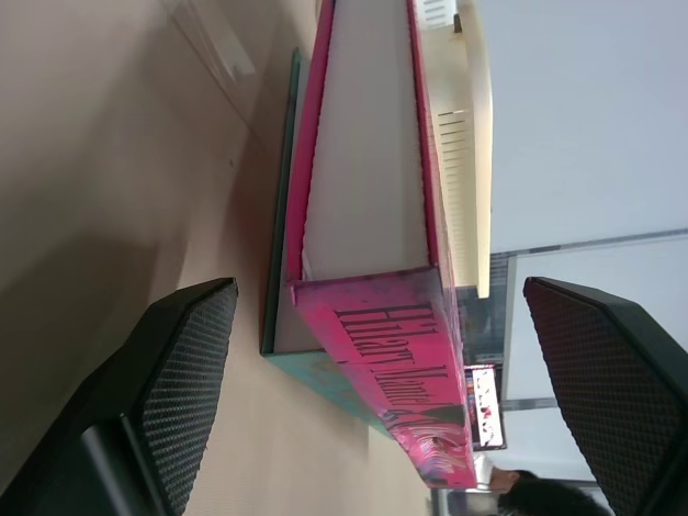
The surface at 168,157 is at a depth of 4.8 inches.
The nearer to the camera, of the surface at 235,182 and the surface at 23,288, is the surface at 23,288.
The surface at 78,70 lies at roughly 3.8 inches from the camera.
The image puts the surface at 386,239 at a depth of 3.5 inches.
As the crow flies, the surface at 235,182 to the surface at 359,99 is 2.5 inches.
